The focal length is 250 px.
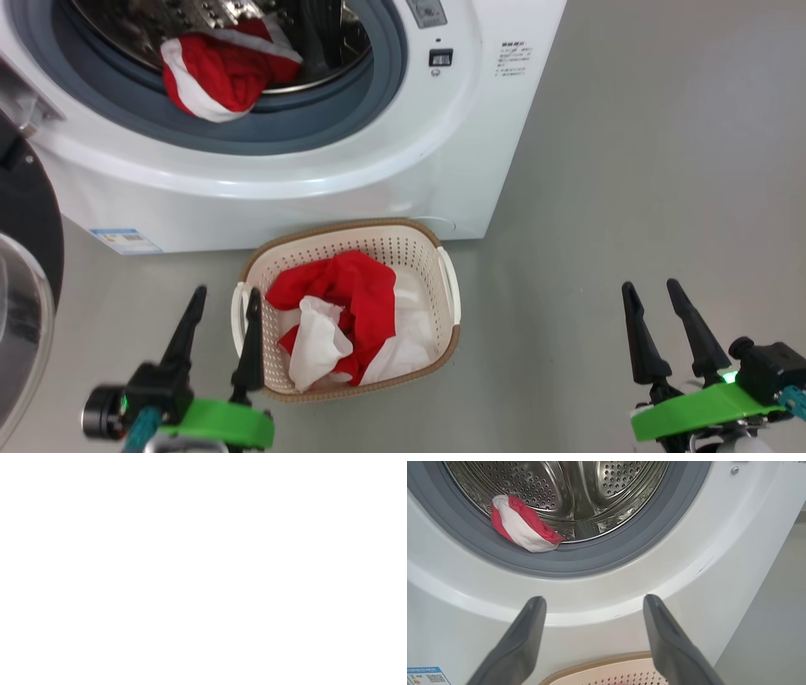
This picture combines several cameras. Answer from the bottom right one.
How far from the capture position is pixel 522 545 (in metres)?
0.348

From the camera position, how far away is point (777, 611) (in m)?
0.774

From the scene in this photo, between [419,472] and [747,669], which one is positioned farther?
[747,669]

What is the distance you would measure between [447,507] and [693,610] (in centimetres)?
37.4

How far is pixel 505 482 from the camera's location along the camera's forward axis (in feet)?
2.012

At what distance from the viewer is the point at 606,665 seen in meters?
0.434

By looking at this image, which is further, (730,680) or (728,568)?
(730,680)

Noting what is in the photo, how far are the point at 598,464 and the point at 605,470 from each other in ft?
0.070

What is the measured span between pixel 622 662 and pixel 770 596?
2.135 feet

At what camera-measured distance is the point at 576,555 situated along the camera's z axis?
1.162ft

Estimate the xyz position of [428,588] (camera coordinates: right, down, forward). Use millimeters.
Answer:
(-235, 20, 315)

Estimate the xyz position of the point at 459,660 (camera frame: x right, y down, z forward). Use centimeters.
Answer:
(-25.1, 15.1, 40.5)

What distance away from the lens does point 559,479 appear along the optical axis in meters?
0.624

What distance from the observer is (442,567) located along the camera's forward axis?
31.7 cm

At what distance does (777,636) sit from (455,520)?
807mm

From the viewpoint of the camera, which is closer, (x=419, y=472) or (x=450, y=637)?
(x=419, y=472)

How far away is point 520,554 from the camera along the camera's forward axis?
13.00 inches

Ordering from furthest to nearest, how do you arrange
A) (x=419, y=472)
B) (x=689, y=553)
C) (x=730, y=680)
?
1. (x=730, y=680)
2. (x=689, y=553)
3. (x=419, y=472)

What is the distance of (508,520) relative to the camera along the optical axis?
0.343 metres

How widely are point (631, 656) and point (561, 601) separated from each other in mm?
168

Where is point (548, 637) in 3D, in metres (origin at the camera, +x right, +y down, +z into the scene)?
(-0.092, 0.106, 0.395)

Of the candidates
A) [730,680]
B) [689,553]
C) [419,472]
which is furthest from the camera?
[730,680]

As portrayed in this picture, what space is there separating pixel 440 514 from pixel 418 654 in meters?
0.254
